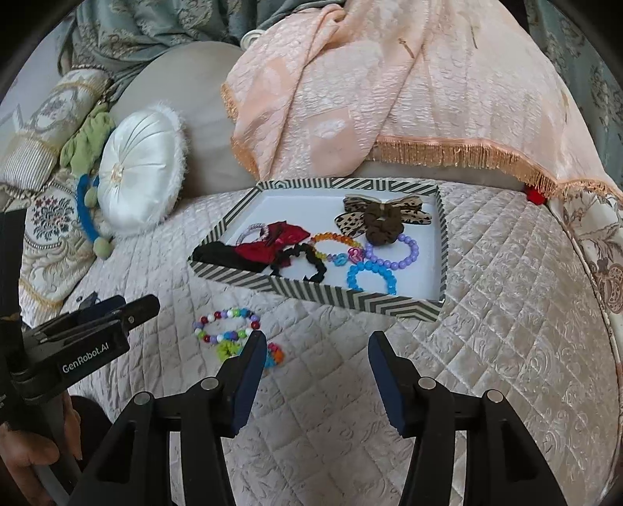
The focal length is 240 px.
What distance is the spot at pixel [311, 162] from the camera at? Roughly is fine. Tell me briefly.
Roughly 0.44 meters from the viewpoint.

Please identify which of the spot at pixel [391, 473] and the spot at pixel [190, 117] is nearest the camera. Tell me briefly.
Looks like the spot at pixel [391, 473].

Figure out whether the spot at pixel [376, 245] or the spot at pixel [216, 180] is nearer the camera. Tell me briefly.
The spot at pixel [376, 245] is the nearer one.

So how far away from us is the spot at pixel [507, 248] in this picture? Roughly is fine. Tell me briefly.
Maybe 0.26 meters.

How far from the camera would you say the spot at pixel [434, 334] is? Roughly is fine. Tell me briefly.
Estimated at 0.21 meters.

